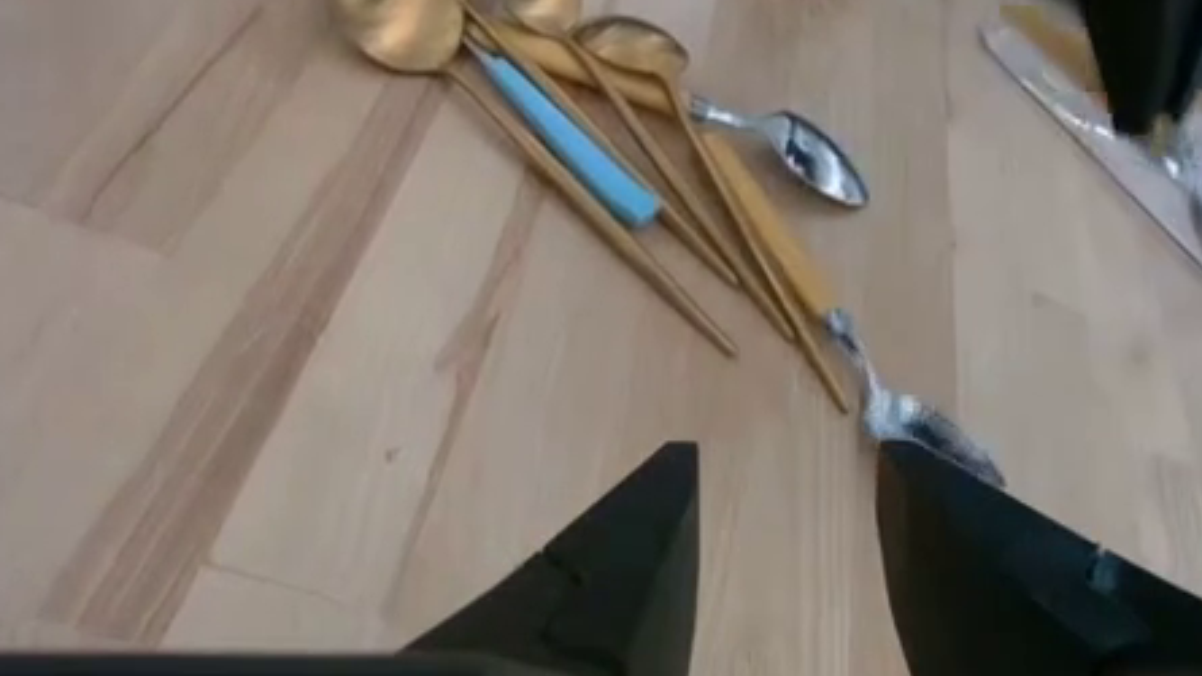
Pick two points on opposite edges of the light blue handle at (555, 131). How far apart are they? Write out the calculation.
True size ≈ 9.2 cm
Endpoints: (481, 63), (652, 221)
Size in pixels = √((652 − 481)² + (221 − 63)²) = 233 px
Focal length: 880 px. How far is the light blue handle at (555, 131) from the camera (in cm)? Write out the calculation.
Depth = focal length × true size / size in pixels = 880 × 9.2 / 233 = 34.7 cm
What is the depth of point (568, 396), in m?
0.283
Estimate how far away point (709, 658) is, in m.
0.256
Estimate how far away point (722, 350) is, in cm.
32.1
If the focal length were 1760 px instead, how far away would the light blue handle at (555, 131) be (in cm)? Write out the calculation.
Depth = focal length × true size / size in pixels = 1760 × 9.2 / 233 = 69.5 cm
